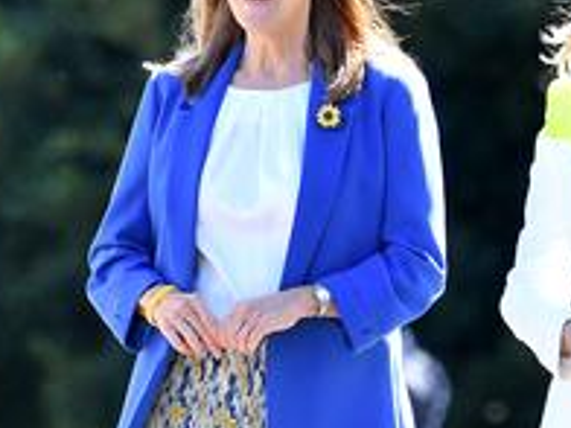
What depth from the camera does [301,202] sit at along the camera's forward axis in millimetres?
13010

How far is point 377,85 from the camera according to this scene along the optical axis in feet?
43.2

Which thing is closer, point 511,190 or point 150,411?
point 150,411

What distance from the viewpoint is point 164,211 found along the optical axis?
13140 mm

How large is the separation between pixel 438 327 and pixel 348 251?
54.0ft

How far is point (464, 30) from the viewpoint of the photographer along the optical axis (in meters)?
29.3

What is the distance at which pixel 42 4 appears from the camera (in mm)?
31376

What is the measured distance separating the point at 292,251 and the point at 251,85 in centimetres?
39

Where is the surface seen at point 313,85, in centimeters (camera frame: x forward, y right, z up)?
(1317, 5, 23)

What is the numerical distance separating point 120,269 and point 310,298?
18.9 inches

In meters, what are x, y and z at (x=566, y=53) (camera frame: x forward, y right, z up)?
(13.35, 0.51, 0.29)

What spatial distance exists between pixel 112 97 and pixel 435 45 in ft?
5.61

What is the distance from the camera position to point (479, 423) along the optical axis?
29582 millimetres

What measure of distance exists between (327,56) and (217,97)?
0.71ft

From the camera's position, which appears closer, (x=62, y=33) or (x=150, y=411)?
(x=150, y=411)

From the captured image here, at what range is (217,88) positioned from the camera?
1325 centimetres

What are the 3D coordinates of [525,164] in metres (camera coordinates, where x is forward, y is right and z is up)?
(30.11, 0.98, 0.20)

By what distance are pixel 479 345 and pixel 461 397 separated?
0.48 metres

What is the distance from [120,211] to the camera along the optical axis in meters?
13.4

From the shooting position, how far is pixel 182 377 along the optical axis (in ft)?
42.8

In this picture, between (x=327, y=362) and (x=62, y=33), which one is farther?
(x=62, y=33)
